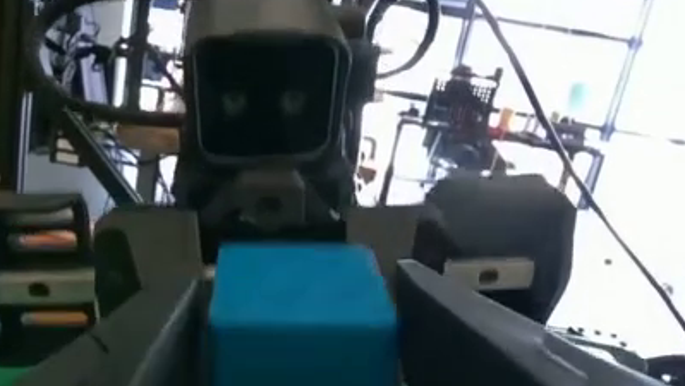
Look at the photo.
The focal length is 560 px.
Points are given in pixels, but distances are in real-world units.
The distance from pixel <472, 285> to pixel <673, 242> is 4.152 m.
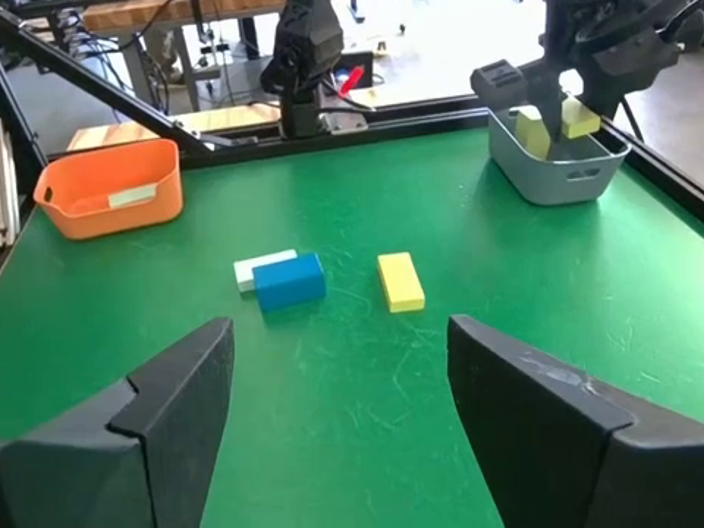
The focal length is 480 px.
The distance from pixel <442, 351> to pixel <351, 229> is 0.175 m.
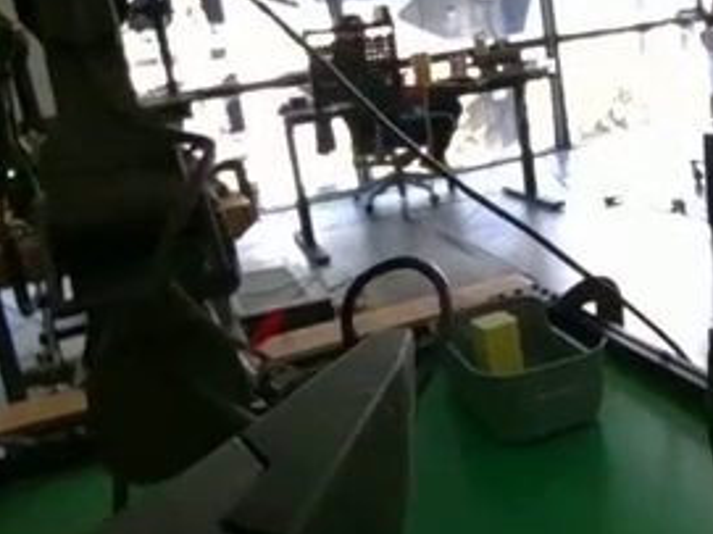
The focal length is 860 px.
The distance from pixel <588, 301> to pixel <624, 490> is 0.161 m.
